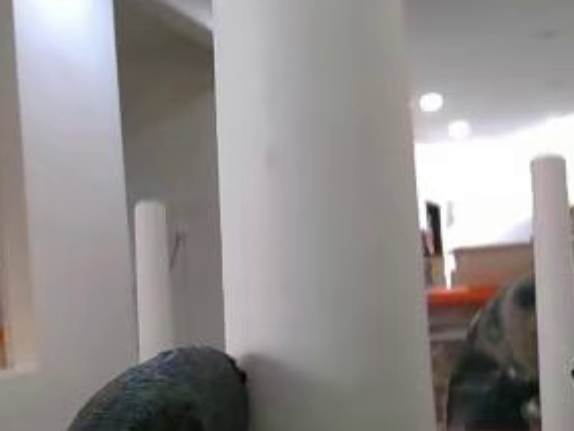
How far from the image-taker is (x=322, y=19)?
0.336 feet

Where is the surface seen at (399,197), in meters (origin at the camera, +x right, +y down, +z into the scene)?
(0.014, -0.002, 0.103)

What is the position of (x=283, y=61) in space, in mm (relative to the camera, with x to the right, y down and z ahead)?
(0, -19, 102)

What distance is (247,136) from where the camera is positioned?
10.4 centimetres

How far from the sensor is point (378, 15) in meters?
0.104

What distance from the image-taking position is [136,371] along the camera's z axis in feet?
0.285

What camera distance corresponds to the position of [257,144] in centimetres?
10.3

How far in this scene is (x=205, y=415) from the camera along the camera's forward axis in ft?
0.268

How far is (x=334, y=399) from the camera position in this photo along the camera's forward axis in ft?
0.321

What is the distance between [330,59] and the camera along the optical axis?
0.335 feet

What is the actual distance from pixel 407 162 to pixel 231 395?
36 mm

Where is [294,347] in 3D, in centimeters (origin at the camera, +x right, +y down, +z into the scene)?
(0.1, 1.6, 10.0)

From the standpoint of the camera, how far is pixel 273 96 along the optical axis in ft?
0.336
